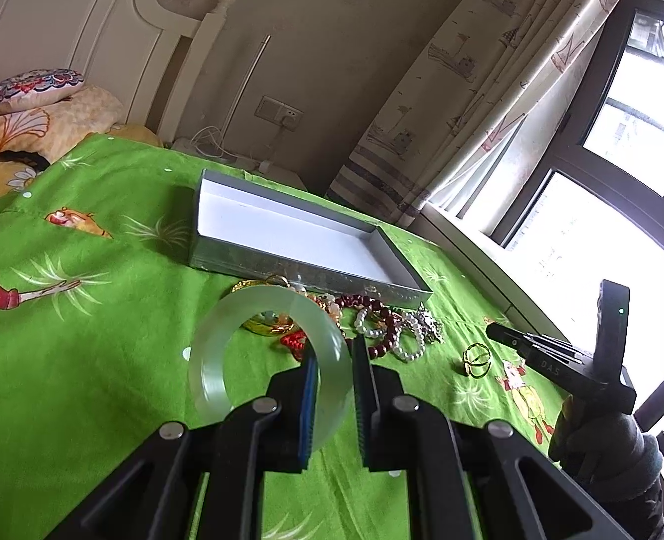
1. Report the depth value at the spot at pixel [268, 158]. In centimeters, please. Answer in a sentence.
In camera coordinates, the spot at pixel [268, 158] has a depth of 114.1 cm.
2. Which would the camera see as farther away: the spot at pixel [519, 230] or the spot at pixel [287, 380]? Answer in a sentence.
Between the spot at pixel [519, 230] and the spot at pixel [287, 380], the object deeper in the scene is the spot at pixel [519, 230].
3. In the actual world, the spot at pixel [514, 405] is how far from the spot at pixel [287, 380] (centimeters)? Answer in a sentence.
The direct distance between the spot at pixel [514, 405] and the spot at pixel [287, 380] works out to 35.7 cm.
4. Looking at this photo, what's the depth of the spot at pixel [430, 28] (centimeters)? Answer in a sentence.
Along the camera's viewing axis, the spot at pixel [430, 28] is 95.5 cm out.
